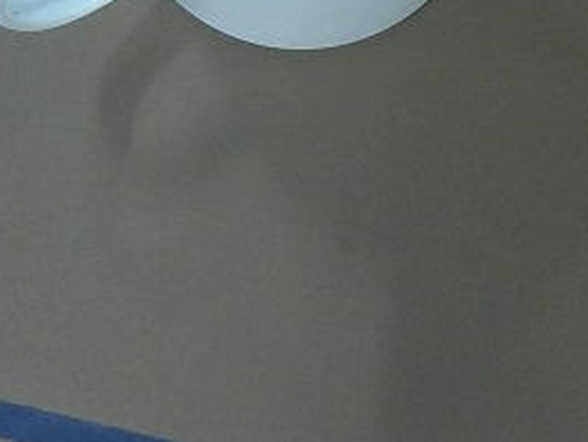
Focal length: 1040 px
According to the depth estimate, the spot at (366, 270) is 28cm from the camera.
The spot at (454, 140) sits 28cm from the camera.
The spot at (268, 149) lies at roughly 28cm from the camera.
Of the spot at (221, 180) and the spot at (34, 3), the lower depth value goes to the spot at (34, 3).
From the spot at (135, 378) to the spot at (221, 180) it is 6cm.
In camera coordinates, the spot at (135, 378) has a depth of 28cm.
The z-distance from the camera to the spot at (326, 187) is 28cm.
